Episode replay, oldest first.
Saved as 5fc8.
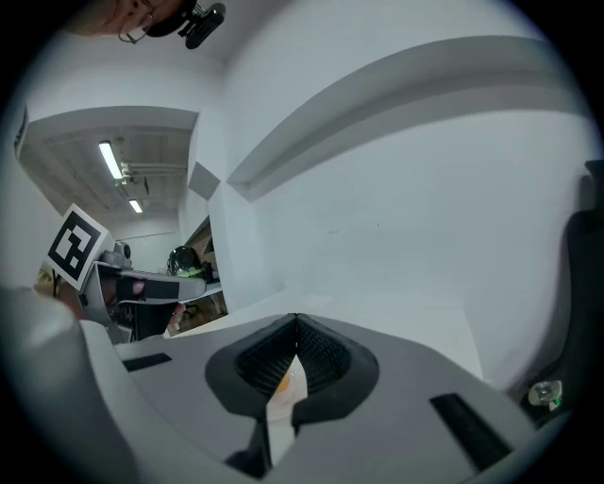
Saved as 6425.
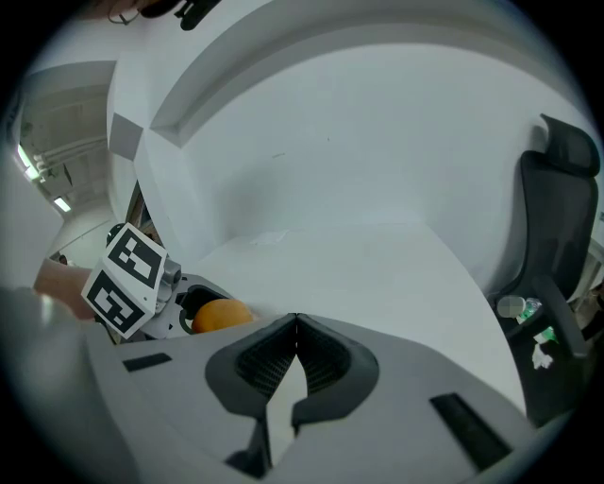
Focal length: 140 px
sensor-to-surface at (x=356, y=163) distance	14.6 inches.
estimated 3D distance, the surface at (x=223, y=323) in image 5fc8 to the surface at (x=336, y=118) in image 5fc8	36.2 inches.
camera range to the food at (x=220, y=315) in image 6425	6.4 inches.
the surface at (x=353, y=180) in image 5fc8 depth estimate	18.2 inches.
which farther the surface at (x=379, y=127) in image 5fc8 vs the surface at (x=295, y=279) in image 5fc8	The surface at (x=295, y=279) in image 5fc8.
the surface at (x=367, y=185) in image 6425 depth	15.4 inches.
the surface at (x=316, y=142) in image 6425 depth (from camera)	15.0 inches.
